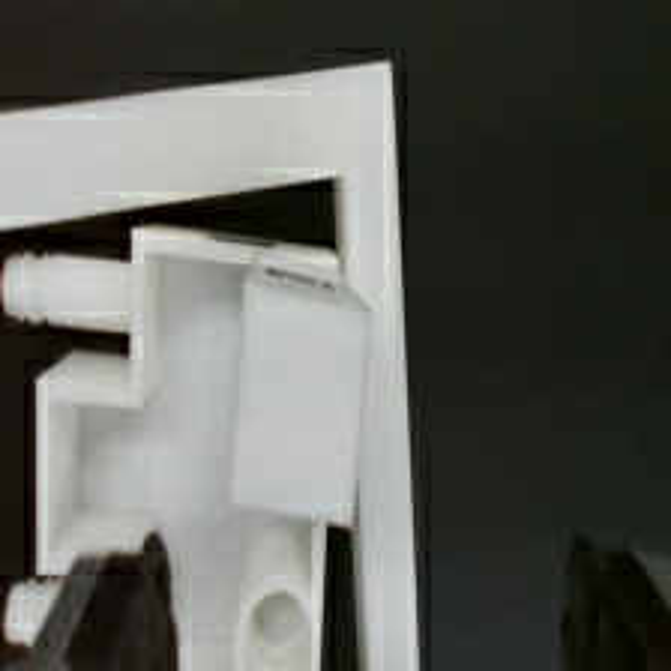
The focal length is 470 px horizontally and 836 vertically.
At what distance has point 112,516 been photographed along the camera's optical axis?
191mm

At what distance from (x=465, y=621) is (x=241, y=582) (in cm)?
10.4

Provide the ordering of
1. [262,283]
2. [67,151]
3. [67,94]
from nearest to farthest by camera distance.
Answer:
[262,283] < [67,151] < [67,94]

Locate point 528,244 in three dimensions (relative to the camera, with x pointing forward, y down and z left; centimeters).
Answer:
(21.0, -2.1, -8.3)

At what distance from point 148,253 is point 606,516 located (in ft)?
0.702

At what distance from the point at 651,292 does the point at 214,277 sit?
196 mm

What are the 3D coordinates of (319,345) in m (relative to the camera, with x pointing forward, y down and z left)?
(0.109, 0.002, 0.005)

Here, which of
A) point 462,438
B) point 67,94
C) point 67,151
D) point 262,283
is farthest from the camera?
point 462,438

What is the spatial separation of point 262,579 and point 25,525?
0.098m

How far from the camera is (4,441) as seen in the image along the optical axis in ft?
0.613

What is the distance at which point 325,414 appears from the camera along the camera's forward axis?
11.1 centimetres

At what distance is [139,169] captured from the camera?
158 millimetres

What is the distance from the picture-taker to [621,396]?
222mm

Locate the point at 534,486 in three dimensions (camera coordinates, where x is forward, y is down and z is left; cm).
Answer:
(22.1, 4.1, -9.0)

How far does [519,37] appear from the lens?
0.201 m

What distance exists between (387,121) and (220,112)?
58 millimetres

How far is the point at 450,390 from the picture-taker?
0.692 ft

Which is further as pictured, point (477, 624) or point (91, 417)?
point (477, 624)

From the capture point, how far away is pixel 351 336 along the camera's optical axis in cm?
11.0

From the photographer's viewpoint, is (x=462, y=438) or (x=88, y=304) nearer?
(x=88, y=304)

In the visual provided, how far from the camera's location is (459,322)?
0.209m

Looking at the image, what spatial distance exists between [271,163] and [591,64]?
0.470 ft

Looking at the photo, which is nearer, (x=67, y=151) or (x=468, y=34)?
(x=67, y=151)
